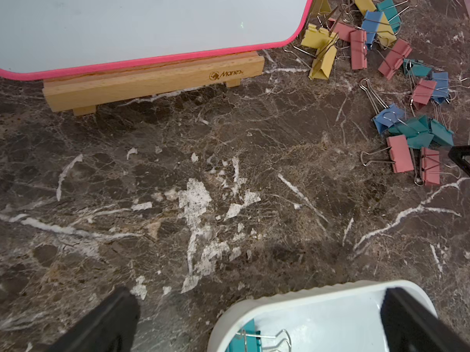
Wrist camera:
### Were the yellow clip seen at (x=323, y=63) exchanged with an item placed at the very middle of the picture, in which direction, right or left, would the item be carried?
right

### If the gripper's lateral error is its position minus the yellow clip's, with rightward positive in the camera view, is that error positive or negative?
negative

